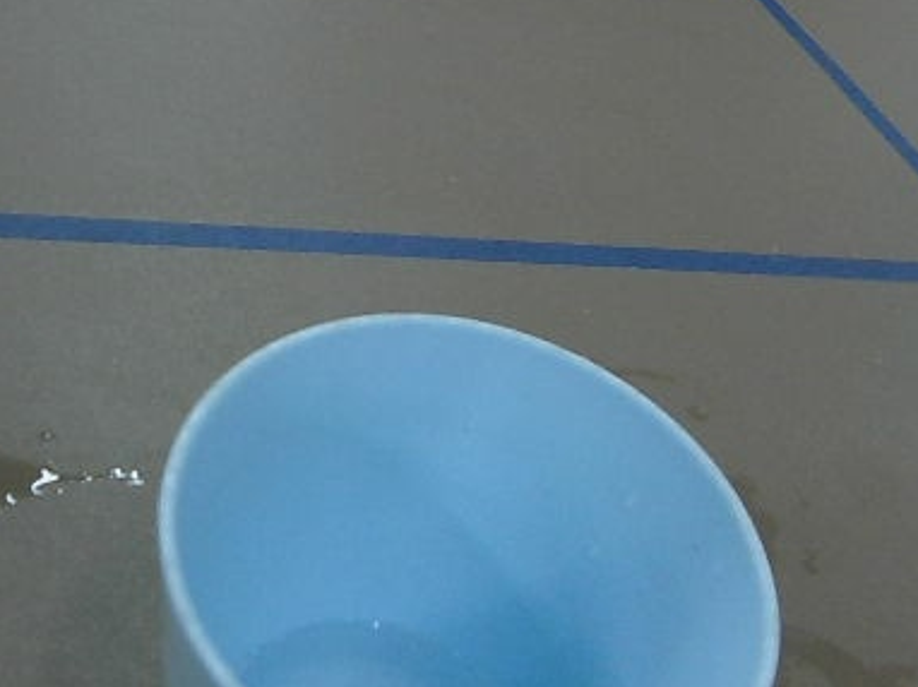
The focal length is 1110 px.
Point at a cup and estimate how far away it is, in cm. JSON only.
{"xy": [465, 625], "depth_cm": 19.3}
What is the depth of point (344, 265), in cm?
30.7
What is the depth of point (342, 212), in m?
0.33
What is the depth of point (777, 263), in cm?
35.1
